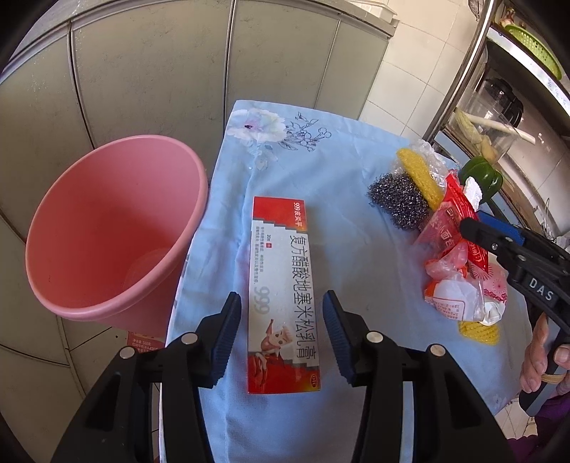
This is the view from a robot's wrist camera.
The surface at (413,229) and the surface at (260,270): which one is nearer to the camera? Answer in a sentence.

I'd say the surface at (260,270).

Is the surface at (279,381) more in the foreground than the surface at (260,120)? Answer yes or no.

Yes.

How far is the surface at (260,270) away from the surface at (279,381), in inches? Tell me briefly.

About 2.6in apart.

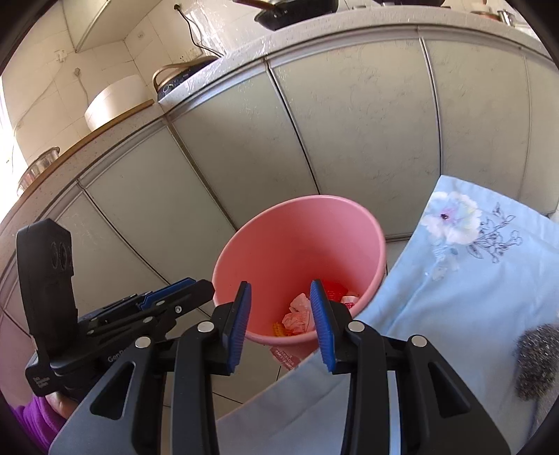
The surface at (121,203) and the surface at (172,132): which one is nearer to the camera? Answer in a sentence.

I'd say the surface at (121,203).

Is the surface at (304,395) more in the foreground than the surface at (229,127)? Answer yes or no.

Yes.

How far is the surface at (121,203) away from the surface at (303,403), in inches? Tell me briefly.

About 22.0in apart.

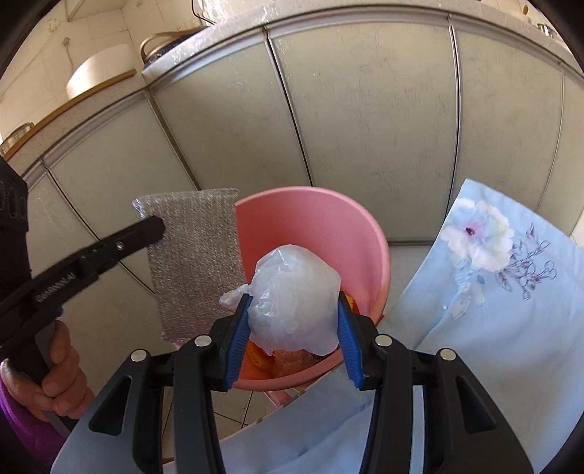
The surface at (317,198) and the surface at (298,312): which one is nearer to the camera? Answer in a sentence.

I'd say the surface at (298,312).

Is the surface at (206,114) more in the foreground than the surface at (472,307)? Answer yes or no.

No.

How far is the surface at (124,129) away from the surface at (317,198), in inches? Tell me briefly.

About 21.0in apart.

